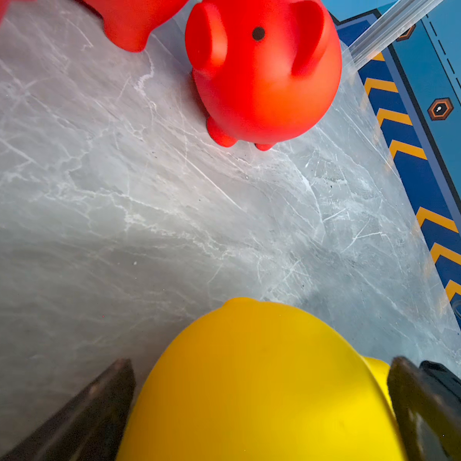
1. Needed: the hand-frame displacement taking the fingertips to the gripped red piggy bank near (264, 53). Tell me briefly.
It needs 0.1 cm to the right, 10.4 cm up and 11.1 cm forward.
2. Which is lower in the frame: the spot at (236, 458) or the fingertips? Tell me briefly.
In the frame, the spot at (236, 458) appears lower than the fingertips.
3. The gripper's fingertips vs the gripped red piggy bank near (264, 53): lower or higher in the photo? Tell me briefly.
In the photo, the gripper's fingertips appear lower than the gripped red piggy bank near (264, 53).
